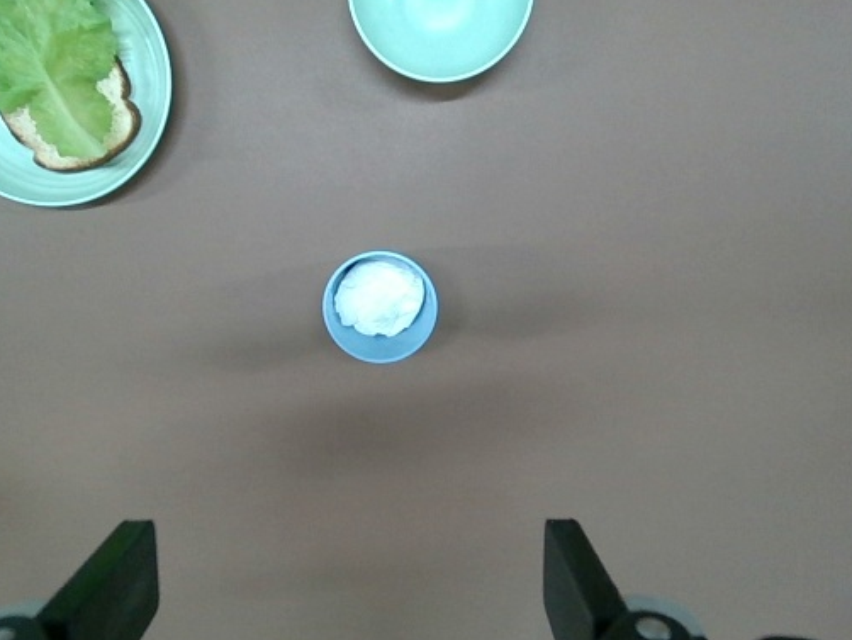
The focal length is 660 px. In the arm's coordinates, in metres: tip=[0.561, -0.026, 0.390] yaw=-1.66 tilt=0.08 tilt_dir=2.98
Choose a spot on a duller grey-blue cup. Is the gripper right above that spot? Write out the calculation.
Duller grey-blue cup: at (379, 306)
Where the gripper would land: (384, 283)
Error right in the picture ≈ -0.004 m
Error up in the picture ≈ -0.018 m
Picture right, in the arm's axes = (cos(yaw), sin(yaw)) = (cos(-1.66), sin(-1.66)) = (-0.089, -0.996)
Picture up, in the arm's axes = (-sin(yaw), cos(yaw)) = (0.996, -0.089)
Move = error right * picture right + error up * picture up = -0.004 * (-0.089, -0.996) + (-0.018) * (0.996, -0.089) = (-0.018, 0.006) m
New position = tip + move = (0.561, -0.026) + (-0.018, 0.006) = (0.543, -0.020) m
Length of the move = sqrt((-0.018)^2 + 0.006^2) = 0.019 m
Lined up (within 0.02 m)? 0.019 < 0.02, so yes
